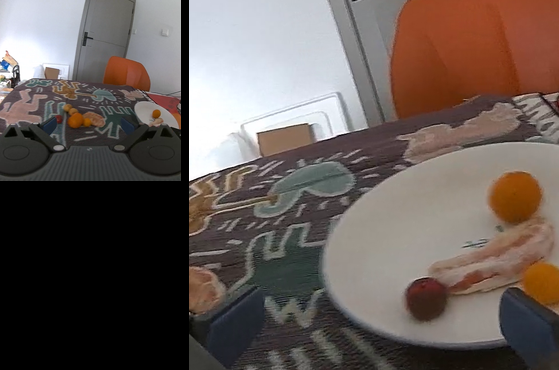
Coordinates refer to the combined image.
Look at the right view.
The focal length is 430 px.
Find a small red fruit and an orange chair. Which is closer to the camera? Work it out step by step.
Small red fruit: at (425, 298), depth: about 23.9 cm
Orange chair: at (510, 40), depth: about 78.2 cm
Compare the depths: 23.9 < 78.2
Answer: small red fruit
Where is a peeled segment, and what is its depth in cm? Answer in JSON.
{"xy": [498, 258], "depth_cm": 24.5}
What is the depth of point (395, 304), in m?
0.255
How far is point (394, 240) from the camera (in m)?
0.308
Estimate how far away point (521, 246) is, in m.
0.246
